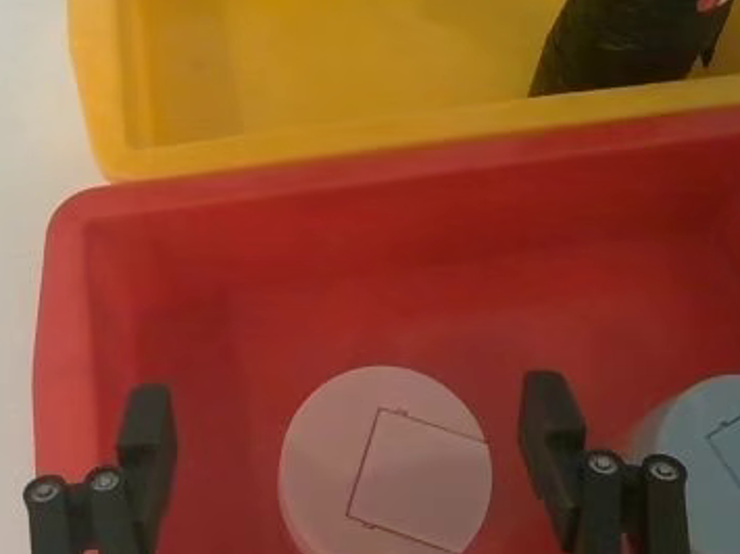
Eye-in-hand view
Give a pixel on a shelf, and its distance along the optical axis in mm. Shelf not found
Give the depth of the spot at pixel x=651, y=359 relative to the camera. 289 millimetres
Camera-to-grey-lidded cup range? 195 millimetres
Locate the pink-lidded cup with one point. x=384, y=475
